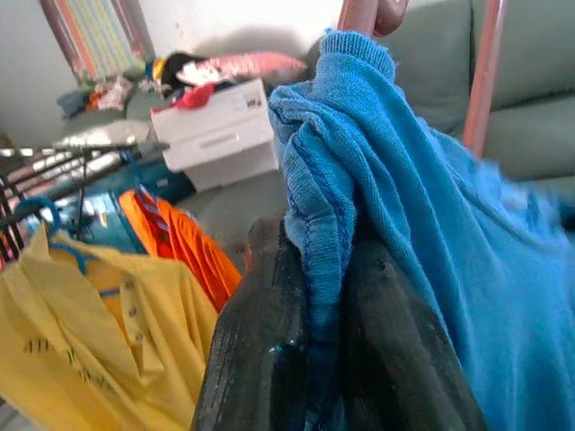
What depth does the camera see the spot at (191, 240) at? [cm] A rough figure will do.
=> Looks like 69 centimetres.
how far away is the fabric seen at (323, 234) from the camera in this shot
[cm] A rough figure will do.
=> It's 7 centimetres away.
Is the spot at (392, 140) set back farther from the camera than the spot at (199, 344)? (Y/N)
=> N
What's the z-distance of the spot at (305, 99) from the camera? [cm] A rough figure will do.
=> 8 centimetres or so.
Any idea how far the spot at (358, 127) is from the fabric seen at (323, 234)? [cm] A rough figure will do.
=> Close to 3 centimetres.
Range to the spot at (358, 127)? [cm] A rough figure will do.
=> About 8 centimetres.
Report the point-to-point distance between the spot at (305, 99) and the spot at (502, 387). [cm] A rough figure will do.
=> I'd say 9 centimetres.
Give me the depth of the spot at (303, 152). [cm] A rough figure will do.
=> Roughly 7 centimetres.
